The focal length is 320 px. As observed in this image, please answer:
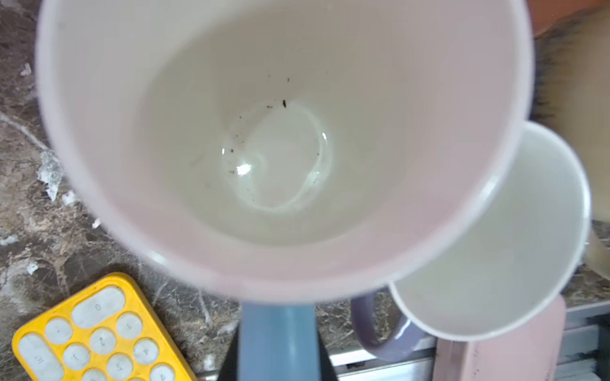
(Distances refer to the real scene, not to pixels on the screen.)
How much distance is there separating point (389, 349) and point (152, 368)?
150 millimetres

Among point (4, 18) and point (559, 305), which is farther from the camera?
point (559, 305)

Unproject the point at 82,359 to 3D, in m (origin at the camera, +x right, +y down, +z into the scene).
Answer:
(-0.141, 0.099, 0.200)

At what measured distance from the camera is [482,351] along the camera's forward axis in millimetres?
232

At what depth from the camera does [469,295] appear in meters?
0.157

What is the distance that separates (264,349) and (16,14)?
21.1 cm

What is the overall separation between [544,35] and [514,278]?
113mm

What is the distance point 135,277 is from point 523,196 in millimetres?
219

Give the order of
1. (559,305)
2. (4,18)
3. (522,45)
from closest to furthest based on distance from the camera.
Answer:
(522,45) → (4,18) → (559,305)

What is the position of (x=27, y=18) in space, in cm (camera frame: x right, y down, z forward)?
(-15.2, -8.8, 15.1)

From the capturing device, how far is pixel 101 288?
193 mm

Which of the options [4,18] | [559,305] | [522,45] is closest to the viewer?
[522,45]

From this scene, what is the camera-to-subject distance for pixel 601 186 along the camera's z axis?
0.146 meters

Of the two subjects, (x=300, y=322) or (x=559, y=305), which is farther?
(x=559, y=305)

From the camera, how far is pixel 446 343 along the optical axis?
9.90 inches

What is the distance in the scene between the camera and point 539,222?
15.1 cm

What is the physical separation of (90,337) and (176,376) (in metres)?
0.059

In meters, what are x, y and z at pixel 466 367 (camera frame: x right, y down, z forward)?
(0.104, 0.107, 0.233)

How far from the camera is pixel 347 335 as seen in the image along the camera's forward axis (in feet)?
0.813

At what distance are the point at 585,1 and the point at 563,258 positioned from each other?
0.539 feet

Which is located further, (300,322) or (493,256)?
(493,256)

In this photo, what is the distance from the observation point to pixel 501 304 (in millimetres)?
153

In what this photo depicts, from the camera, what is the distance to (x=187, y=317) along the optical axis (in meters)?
0.220
